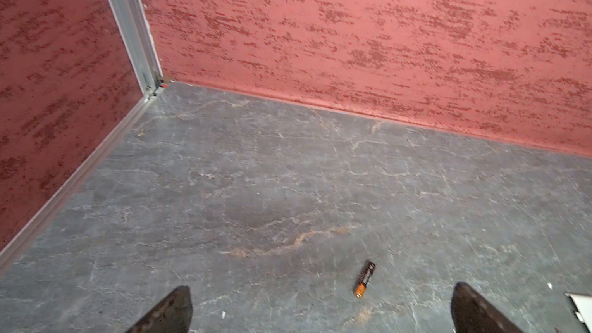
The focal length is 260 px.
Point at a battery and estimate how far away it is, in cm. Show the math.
Pixel: (364, 278)
Opposite edges: (356, 295), (371, 262)
Size in pixels = √((371 − 356)² + (295 − 262)²) = 36 px
Actual size ≈ 4.2 cm
Distance = focal length × actual size ÷ size in pixels = 260 × 4.2 ÷ 36 = 30.3 cm
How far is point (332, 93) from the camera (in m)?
0.558
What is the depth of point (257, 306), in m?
0.293
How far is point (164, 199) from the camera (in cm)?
36.2
